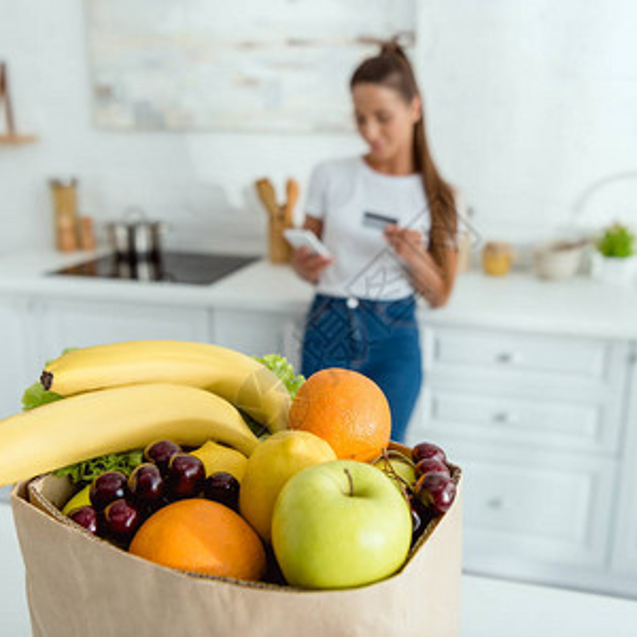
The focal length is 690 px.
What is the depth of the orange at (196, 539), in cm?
47.7
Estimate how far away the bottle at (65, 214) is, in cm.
271.5
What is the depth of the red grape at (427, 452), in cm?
57.8
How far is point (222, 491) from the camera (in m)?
0.54
